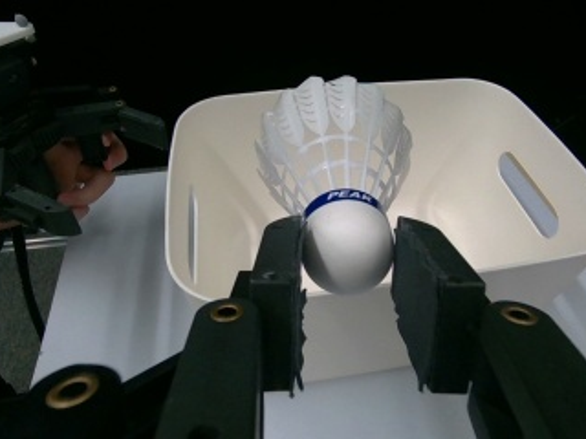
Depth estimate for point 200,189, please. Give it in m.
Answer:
~0.311 meters
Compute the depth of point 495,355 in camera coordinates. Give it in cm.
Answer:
~6.0 centimeters
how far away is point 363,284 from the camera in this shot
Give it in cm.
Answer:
~9.5 centimeters
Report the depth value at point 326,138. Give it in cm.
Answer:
~11.3 centimeters
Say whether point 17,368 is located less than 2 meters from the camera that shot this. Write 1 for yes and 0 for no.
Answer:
1
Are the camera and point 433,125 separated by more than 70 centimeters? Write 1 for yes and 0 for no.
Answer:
0
